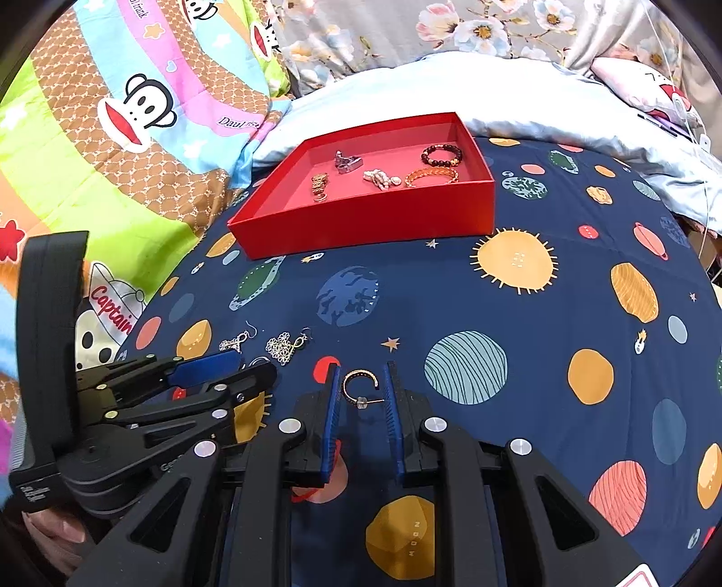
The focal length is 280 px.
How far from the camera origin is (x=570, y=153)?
0.273 metres

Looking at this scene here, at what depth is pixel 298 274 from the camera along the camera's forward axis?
243 mm

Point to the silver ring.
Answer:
(258, 361)

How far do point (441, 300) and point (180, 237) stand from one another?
396 mm

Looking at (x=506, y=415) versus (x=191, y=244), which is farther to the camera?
(x=191, y=244)

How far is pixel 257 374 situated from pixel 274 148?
1.471 ft

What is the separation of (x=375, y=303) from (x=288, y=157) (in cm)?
27.4

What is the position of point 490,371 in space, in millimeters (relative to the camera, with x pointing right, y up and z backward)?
(73, -39, -145)

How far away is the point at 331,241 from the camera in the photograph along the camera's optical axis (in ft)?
0.796

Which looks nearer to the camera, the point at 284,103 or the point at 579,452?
the point at 579,452

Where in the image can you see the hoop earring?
(359, 384)

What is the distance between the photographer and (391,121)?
34.2 centimetres

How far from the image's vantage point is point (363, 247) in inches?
9.38

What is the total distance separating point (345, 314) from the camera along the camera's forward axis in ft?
0.659

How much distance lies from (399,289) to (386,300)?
0.013 meters

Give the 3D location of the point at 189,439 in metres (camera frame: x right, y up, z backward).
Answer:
(-0.063, -0.049, -0.080)

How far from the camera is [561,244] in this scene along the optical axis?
7.20 inches

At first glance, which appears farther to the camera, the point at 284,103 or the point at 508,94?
the point at 284,103

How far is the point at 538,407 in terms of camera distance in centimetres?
12.2
